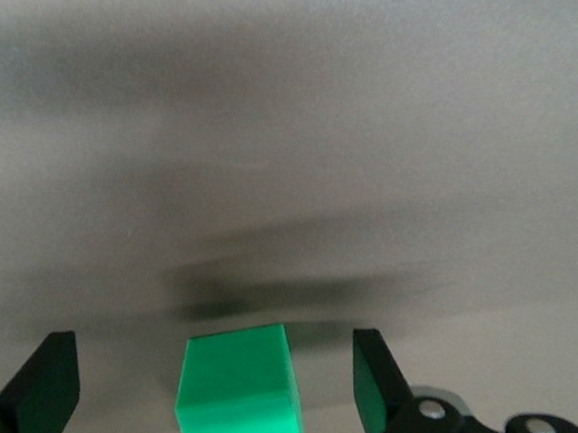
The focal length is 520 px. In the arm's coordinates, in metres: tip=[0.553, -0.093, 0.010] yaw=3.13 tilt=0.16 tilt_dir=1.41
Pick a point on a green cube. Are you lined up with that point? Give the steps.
Green cube: at (237, 394)
Going straight down, the gripper lands at: (219, 310)
Offset right in the image ~ 0.007 m
Offset up in the image ~ -0.008 m
Image right, in the arm's axes = (cos(yaw), sin(yaw)) = (cos(3.13), sin(3.13)) = (-1.000, 0.012)
Image up, in the arm's axes = (-sin(yaw), cos(yaw)) = (-0.012, -1.000)
Move = offset right * image right + offset up * image up = 0.007 * (-1.000, 0.012) + (-0.008) * (-0.012, -1.000) = (-0.007, 0.008) m
New position = tip + move = (0.553, -0.093) + (-0.007, 0.008) = (0.546, -0.085) m
Distance to move = sqrt((-0.007)**2 + 0.008**2) = 0.011 m
Lined up (within 0.02 m)? 0.011 < 0.02, so yes
